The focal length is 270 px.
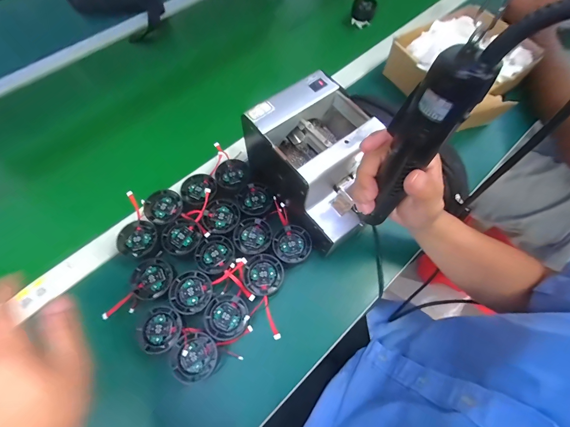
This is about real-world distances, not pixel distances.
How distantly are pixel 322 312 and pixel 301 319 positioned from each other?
3.5cm

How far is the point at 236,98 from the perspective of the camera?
6.090ft

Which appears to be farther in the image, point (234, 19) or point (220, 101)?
point (220, 101)

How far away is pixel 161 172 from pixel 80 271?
1.531 metres

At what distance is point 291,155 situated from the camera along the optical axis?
0.412 metres

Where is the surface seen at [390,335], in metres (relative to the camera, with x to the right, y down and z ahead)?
(0.171, 0.198, 0.444)

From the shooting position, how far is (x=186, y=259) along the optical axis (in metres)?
0.385

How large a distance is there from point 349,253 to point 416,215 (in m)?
0.159

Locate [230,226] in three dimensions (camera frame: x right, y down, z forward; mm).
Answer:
(-77, 18, 390)

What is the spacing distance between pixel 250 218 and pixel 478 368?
30.1cm

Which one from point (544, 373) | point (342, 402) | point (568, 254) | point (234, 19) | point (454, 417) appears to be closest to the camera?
point (544, 373)

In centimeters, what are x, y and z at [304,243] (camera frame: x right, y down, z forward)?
(2.7, 4.2, 38.2)

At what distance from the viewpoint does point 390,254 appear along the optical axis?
0.420 m

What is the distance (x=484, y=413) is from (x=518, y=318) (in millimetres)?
120

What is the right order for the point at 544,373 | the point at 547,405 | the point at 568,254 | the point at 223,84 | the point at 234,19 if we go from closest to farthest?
1. the point at 547,405
2. the point at 544,373
3. the point at 568,254
4. the point at 234,19
5. the point at 223,84

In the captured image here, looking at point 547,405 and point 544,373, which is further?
point 544,373

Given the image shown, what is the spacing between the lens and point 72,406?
227 mm

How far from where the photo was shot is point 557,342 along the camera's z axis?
222 mm

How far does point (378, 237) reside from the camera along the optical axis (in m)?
0.417

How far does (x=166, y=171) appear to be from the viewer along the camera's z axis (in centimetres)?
179.9

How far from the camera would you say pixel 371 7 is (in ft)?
1.948

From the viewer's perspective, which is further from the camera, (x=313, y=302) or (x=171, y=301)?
(x=313, y=302)

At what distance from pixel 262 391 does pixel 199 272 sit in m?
0.192
